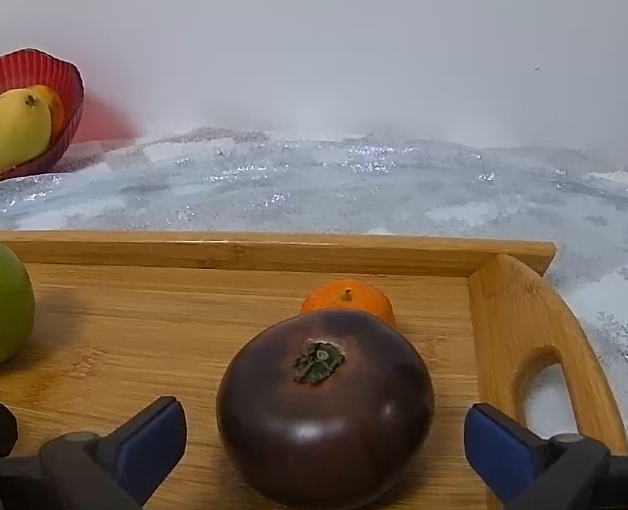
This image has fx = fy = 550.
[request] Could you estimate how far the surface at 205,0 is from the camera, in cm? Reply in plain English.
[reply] The z-distance from the camera to the surface at 205,0 is 54.7 cm.
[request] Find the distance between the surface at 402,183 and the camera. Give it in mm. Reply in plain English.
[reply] In this image, the depth of the surface at 402,183 is roughly 407 mm.
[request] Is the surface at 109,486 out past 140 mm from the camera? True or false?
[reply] false
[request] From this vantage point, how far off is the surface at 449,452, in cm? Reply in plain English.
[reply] In this image, the depth of the surface at 449,452 is roughly 17.5 cm.
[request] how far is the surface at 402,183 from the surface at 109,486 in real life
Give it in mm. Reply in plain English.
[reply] distance from the surface at 109,486 to the surface at 402,183 is roughly 358 mm
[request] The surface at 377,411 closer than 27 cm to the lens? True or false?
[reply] true
